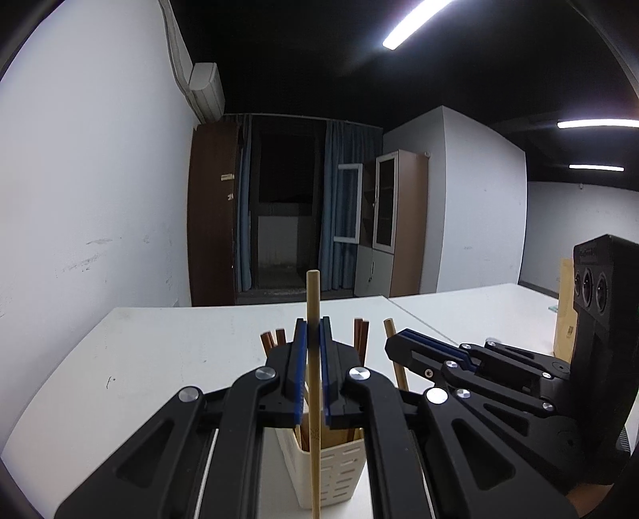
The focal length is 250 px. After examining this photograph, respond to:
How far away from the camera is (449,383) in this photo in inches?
3.67

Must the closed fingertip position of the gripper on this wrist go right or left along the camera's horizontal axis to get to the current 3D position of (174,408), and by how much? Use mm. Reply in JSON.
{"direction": "left", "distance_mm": 43}

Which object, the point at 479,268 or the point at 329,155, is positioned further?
the point at 329,155

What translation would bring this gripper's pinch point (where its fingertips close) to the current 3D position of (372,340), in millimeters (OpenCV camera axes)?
(162, 173, 555)

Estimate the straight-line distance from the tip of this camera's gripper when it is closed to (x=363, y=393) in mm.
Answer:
61

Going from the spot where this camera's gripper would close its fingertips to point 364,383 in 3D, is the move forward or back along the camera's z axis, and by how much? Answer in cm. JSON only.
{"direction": "back", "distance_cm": 5.6}

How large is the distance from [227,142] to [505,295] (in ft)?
8.05

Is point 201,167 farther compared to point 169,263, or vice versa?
point 201,167

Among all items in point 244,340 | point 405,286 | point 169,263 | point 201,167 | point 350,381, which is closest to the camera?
point 350,381

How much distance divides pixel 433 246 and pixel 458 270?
1.238 ft

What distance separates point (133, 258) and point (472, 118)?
3.44 meters

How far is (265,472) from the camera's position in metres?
0.27

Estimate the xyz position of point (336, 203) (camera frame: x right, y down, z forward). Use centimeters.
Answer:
(26.5, -87.2, 318.9)

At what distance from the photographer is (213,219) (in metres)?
2.10

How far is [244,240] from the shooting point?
3.08 metres

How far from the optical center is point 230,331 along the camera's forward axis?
2.327ft

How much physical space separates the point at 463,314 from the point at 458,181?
70.99 inches

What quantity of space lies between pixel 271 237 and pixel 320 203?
0.92 m

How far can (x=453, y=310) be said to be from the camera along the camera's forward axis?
89.9cm

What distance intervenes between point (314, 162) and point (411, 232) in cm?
168.9

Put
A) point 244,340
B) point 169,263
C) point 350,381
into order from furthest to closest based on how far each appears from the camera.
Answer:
point 169,263
point 244,340
point 350,381

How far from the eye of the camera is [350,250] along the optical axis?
3310 mm

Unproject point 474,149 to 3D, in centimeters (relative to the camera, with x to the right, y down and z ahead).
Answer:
(169.3, -128.5, 201.4)

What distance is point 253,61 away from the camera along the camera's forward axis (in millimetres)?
1674

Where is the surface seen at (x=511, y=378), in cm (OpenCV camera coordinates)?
(11.2, 6.3, 9.7)

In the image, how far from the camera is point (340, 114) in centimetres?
286.4

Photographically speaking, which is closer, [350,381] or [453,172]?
[350,381]
